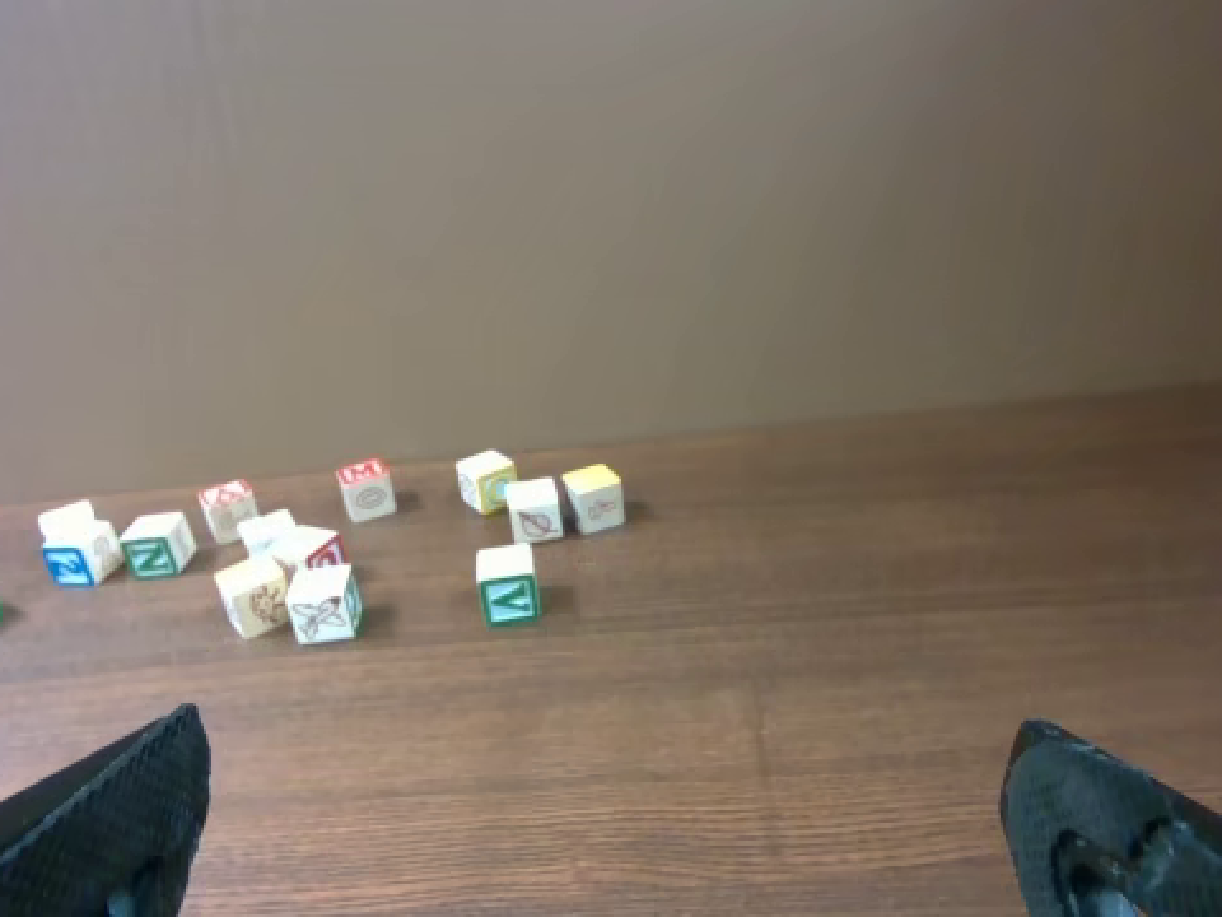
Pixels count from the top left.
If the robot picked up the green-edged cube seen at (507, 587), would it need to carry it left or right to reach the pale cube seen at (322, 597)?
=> left
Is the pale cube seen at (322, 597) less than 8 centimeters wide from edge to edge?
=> yes
